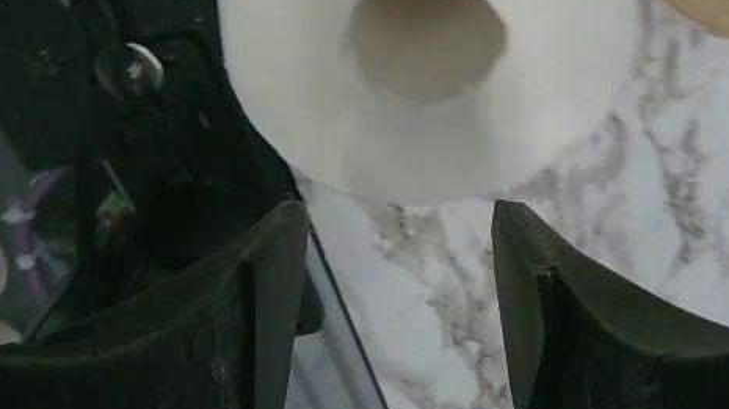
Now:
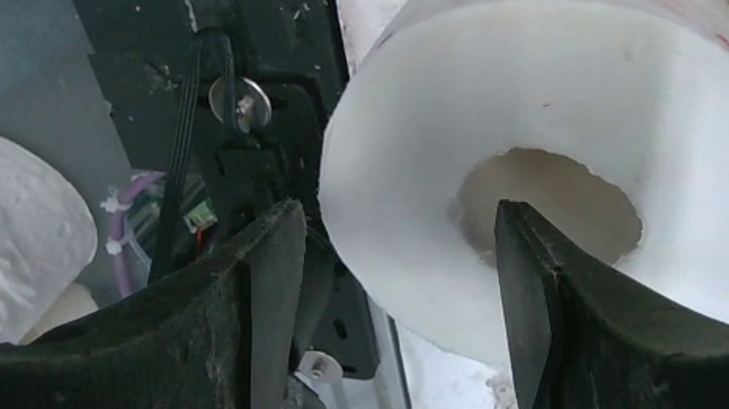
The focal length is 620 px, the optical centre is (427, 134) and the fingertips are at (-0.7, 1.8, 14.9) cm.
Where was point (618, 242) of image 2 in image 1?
[489, 47]
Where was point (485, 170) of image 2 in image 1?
[368, 5]
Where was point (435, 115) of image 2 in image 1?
out of view
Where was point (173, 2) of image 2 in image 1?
out of view
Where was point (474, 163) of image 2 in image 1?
out of view
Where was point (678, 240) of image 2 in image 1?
[535, 33]
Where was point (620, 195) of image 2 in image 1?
[480, 1]
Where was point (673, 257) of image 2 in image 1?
[536, 50]
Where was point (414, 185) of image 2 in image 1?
[306, 30]
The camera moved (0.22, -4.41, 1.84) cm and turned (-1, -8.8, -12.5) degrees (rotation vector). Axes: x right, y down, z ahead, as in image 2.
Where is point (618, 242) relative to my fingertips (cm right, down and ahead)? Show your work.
Same point in image 1: (489, 47)
Lens distortion: small
Corrected for the turn = (489, 47) rotated by (1, 8.8, 12.5) degrees = (606, 60)
Parallax in y = 60 - 242 = -182 px
Pixels from centre = 60 - 134 = -74 px
Depth = (focal length * move down - pixels from centre * move ahead) / parallax = (620 * (-4.41) - (-74) * 1.84) / (-182) = (-2734.2 - (-136.16)) / (-182) = -2598.04 / (-182) = 14.3 cm
Right of the camera = (x - centre x) * depth / focal length = (618 - 427) * 14.3 / 620 = 4.4 cm
Down from the camera = (y - centre y) * depth / focal length = (242 - 134) * 14.3 / 620 = 2.5 cm
Offset = (right, down, depth) - fingertips = (4.4, 2.5, 14.3) - (-0.7, 1.8, 14.9) = (5.1, 0.7, -0.6) cm
Between the fingers? no
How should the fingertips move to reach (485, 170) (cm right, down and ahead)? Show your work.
Same point in image 1: (368, 5)
Lens distortion: small
Corrected for the turn = (368, 5) rotated by (1, 8.8, 12.5) degrees = (493, -6)
Parallax in y = -6 - 170 = -176 px
Pixels from centre = -6 - 134 = -140 px
Depth = (focal length * move down - pixels from centre * move ahead) / parallax = (620 * (-4.41) - (-140) * 1.84) / (-176) = (-2734.2 - (-257.6)) / (-176) = -2476.6 / (-176) = 14.1 cm
Right of the camera = (x - centre x) * depth / focal length = (485 - 427) * 14.1 / 620 = 1.3 cm
Down from the camera = (y - centre y) * depth / focal length = (170 - 134) * 14.1 / 620 = 0.8 cm
Offset = (right, down, depth) - fingertips = (1.3, 0.8, 14.1) - (-0.7, 1.8, 14.9) = (2.0, -1.0, -0.8) cm
Between the fingers? maybe
